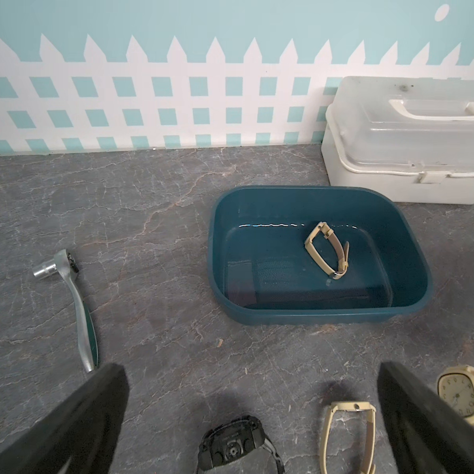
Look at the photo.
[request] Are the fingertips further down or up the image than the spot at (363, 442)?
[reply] up
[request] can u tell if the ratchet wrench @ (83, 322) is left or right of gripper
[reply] left
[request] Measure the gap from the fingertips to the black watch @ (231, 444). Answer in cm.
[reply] about 15.8 centimeters
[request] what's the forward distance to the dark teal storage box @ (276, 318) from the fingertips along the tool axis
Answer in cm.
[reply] about 13.8 centimeters
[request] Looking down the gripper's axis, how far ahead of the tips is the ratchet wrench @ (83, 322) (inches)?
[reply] about 5.8 inches
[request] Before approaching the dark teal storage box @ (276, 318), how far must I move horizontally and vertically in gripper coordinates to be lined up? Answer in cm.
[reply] right 2.8 centimeters; down 10.8 centimeters
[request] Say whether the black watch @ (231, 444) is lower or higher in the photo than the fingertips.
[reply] lower
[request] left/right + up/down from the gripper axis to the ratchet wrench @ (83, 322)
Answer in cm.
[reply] left 17.7 centimeters; down 12.4 centimeters
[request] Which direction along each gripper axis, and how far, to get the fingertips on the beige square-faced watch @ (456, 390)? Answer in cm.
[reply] right 16.2 centimeters; down 11.1 centimeters; forward 6.9 centimeters
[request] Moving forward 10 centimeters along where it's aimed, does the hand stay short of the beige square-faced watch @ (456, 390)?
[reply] no
